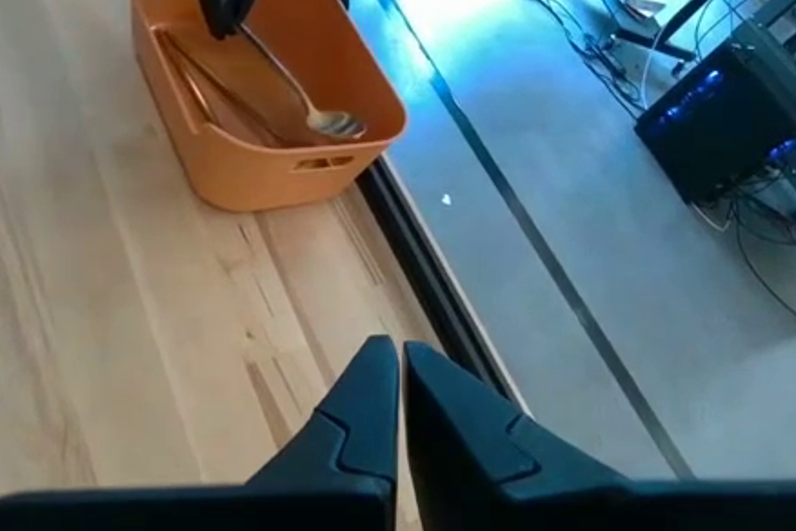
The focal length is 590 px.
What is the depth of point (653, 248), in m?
2.288
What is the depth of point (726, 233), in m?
2.603
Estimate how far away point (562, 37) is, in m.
2.939
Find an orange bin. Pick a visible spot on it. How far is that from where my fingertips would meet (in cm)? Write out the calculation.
Where the fingertips would meet: at (413, 361), depth ~ 10.9 cm
Orange bin: at (249, 177), depth ~ 35.3 cm
Forward = object depth - fingertip depth = 35.3 - 10.9 = 24.4 cm
Right of the fingertips ~ -7.4 cm
Down from the fingertips ~ -6.8 cm
Total distance = sqrt(forward**2 + right**2 + down**2) = sqrt(24.4**2 + (-7.4)**2 + (-6.8)**2) = 26.4 cm
